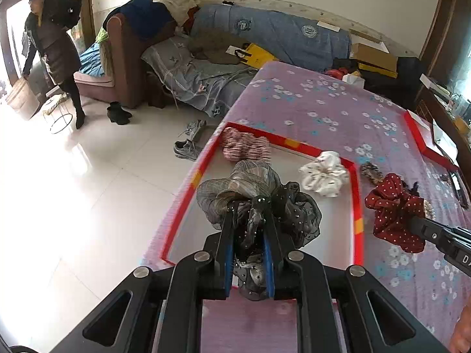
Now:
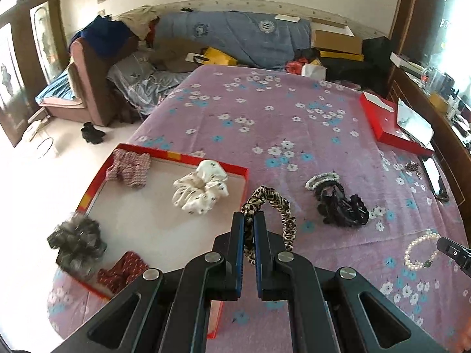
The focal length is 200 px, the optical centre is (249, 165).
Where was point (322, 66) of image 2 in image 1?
[362, 78]
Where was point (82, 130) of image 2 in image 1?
[108, 109]
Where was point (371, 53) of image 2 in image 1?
[403, 72]
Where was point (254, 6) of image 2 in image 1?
[297, 10]
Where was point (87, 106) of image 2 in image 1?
[115, 85]
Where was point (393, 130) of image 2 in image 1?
[432, 146]
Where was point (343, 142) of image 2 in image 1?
[401, 151]
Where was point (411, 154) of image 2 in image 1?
[442, 167]
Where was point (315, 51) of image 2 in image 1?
[354, 62]
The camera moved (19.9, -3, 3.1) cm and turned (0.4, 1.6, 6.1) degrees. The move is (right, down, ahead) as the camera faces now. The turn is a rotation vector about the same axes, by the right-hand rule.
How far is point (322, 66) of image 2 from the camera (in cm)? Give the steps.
In image 1: (362, 78)
Lens distortion: too large to triangulate
Estimated depth ≈ 107.1 cm
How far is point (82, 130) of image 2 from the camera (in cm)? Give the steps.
In image 1: (108, 109)
Lens distortion: too large to triangulate
Estimated depth ≈ 132.6 cm
